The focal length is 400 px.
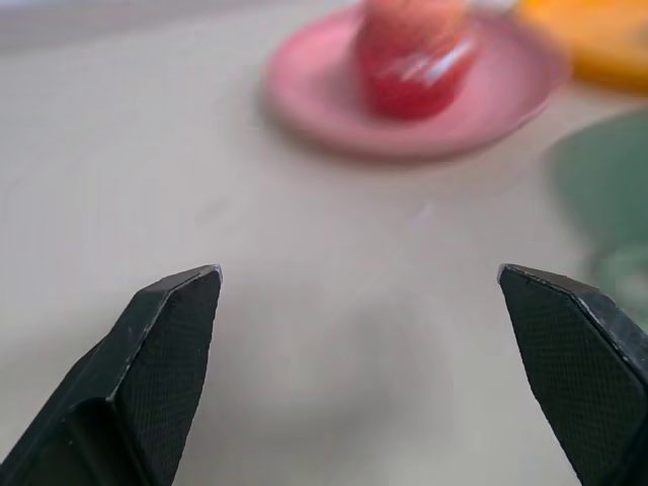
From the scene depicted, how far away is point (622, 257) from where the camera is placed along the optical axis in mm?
175

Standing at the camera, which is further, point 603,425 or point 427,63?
point 427,63

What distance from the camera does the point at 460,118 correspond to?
10.09 inches

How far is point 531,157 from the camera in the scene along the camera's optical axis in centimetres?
23.0

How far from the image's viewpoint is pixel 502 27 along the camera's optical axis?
0.967 ft

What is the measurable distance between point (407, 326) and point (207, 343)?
86 mm

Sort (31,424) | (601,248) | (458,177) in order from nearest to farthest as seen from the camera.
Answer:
1. (31,424)
2. (601,248)
3. (458,177)

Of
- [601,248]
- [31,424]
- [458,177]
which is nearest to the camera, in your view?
[31,424]

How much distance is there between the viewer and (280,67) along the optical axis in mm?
298

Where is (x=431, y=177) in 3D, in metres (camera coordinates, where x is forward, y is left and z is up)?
(0.228, -0.062, 0.038)

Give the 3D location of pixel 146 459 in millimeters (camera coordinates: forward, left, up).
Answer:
(62, 28, -34)

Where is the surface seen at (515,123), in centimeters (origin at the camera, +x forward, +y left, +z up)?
(23.3, -11.3, 7.2)

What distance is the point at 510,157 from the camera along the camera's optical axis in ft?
0.76

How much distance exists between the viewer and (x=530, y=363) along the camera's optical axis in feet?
0.29

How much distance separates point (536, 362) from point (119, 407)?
3.18 inches

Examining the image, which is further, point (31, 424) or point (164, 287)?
point (164, 287)

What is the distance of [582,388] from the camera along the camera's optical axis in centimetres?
7.0

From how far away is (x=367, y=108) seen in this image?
27.1 cm

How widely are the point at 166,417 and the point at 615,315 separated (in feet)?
0.26

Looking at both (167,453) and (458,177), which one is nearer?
(167,453)

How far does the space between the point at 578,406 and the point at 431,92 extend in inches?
8.21

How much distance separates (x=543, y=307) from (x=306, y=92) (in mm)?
245

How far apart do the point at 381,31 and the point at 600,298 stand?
199mm
